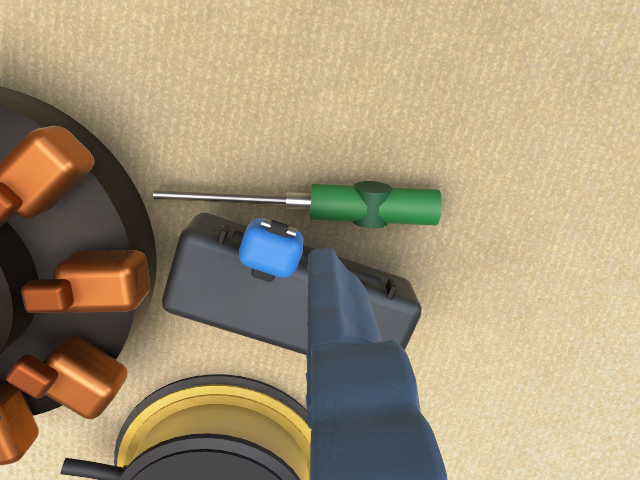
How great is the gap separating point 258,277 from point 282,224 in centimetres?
3.4

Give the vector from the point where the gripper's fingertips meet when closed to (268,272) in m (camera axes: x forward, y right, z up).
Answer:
(0.094, -0.027, 0.002)

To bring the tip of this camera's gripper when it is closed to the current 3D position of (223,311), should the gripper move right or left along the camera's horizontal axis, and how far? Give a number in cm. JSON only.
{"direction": "left", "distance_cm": 5.8}

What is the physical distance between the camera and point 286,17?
0.329 m

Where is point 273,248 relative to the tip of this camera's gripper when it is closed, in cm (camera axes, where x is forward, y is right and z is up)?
(8.6, -2.4, 1.6)

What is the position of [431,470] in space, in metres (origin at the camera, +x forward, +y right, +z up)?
(0.079, 0.018, -0.036)

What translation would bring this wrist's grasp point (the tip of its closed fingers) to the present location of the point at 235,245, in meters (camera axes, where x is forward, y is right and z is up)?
(0.111, -0.049, 0.017)

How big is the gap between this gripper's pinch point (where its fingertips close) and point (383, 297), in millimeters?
128

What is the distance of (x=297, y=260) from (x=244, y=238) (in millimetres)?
32

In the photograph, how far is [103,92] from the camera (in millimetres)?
343

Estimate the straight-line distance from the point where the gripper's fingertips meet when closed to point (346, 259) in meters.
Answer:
0.156

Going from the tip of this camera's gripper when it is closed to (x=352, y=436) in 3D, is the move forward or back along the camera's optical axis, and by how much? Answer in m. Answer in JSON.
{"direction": "back", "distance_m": 0.104}

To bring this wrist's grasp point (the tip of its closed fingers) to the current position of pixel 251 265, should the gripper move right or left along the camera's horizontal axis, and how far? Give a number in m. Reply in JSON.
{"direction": "left", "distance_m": 0.037}

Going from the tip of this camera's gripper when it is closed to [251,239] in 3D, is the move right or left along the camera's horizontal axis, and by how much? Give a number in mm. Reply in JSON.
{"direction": "left", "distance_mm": 36}

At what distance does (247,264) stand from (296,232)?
0.035 meters

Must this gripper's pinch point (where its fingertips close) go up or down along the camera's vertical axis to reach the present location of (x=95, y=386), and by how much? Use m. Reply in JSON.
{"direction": "down", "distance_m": 0.073}

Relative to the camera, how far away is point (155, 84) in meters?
0.342

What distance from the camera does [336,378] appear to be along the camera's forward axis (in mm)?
105

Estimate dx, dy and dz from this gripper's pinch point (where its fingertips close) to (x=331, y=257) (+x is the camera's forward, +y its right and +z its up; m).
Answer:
(-0.017, 0.006, 0.014)

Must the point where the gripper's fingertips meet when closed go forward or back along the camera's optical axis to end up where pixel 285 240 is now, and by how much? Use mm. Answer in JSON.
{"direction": "forward", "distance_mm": 88}
